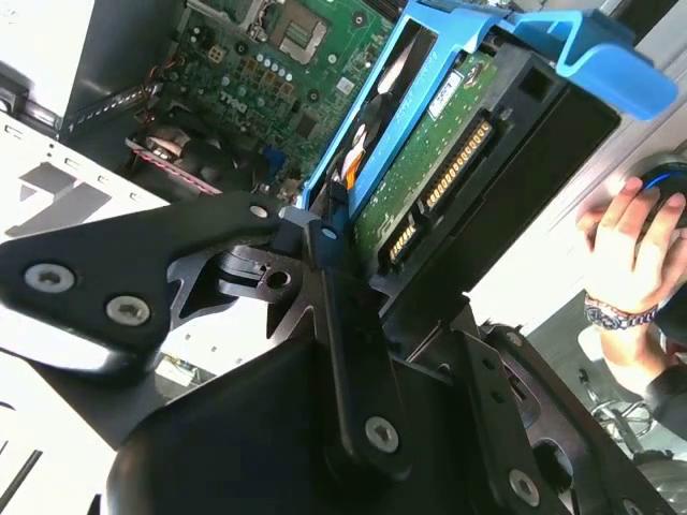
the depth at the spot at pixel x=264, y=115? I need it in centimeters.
approximately 40.1cm

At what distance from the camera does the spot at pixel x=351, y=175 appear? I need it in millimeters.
approximately 162mm

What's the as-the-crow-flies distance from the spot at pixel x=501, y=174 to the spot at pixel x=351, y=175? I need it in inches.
approximately 3.1in

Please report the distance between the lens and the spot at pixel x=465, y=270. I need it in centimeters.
approximately 10.5cm

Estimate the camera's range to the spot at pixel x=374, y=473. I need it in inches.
approximately 2.4in

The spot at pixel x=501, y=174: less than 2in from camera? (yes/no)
no

